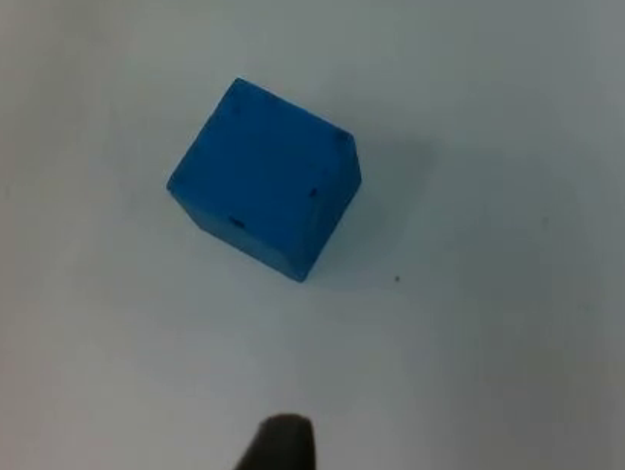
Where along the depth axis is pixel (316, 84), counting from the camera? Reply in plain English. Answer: Looking through the camera, pixel (316, 84) is about 38.9 centimeters away.
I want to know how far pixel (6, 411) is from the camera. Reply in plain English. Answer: Measured from the camera, pixel (6, 411) is 36.0 centimeters away.
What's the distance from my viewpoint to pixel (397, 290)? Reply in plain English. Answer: Measured from the camera, pixel (397, 290) is 35.7 centimeters away.
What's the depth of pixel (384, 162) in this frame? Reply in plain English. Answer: The distance between the lens and pixel (384, 162) is 37.4 centimeters.
